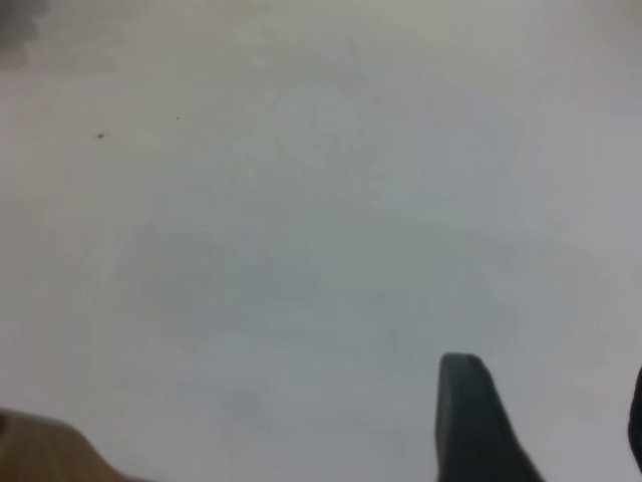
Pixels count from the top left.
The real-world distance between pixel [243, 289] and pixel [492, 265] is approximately 0.200 m.
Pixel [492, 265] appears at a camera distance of 0.493 m.
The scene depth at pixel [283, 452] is 0.415 m.
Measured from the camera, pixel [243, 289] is 0.476 m away.
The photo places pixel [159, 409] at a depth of 0.427 m.
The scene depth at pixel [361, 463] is 0.413 m.
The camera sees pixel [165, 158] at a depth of 0.537 m.
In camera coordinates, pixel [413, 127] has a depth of 0.565 m.
